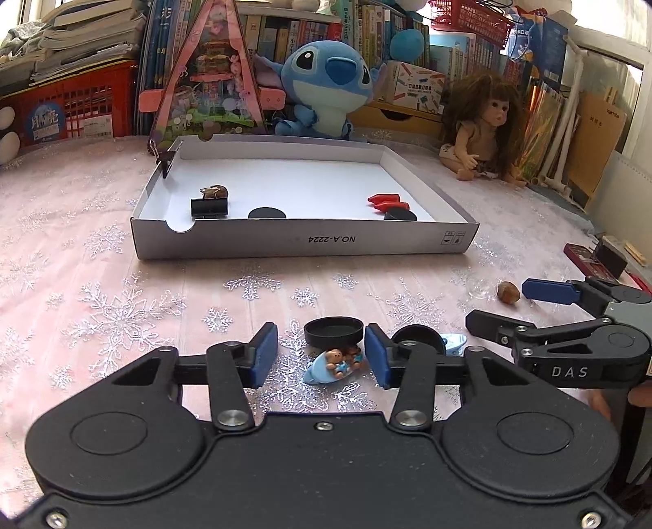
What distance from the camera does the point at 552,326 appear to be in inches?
8.71

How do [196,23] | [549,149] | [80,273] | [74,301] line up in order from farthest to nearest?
[549,149], [196,23], [80,273], [74,301]

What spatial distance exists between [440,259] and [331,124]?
28.4 cm

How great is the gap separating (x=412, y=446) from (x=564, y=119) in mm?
964

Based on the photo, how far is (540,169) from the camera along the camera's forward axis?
0.693 meters

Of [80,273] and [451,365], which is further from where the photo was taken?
[80,273]

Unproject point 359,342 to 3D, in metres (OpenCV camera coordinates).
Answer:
(0.018, 0.045, 0.155)

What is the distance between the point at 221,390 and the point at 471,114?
630 mm

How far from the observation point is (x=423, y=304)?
219 mm

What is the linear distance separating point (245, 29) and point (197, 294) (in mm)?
496

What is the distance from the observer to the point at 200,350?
0.155 metres

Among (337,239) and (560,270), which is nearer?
(337,239)

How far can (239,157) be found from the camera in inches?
15.34

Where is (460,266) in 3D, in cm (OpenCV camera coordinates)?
(13.0, 1.0, 27.1)

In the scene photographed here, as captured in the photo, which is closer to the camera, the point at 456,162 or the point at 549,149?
the point at 456,162

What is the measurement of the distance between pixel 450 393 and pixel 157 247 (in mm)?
215

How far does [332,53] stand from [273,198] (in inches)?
10.26

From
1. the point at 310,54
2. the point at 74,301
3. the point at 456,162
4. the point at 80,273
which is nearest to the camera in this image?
the point at 74,301

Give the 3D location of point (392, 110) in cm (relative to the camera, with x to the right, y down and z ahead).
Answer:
(13.9, -29.8, 56.1)

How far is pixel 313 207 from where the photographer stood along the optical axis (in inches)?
12.07

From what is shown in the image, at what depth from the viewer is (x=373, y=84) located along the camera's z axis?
1.600 feet

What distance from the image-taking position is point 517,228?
383 mm

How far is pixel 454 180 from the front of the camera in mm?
483
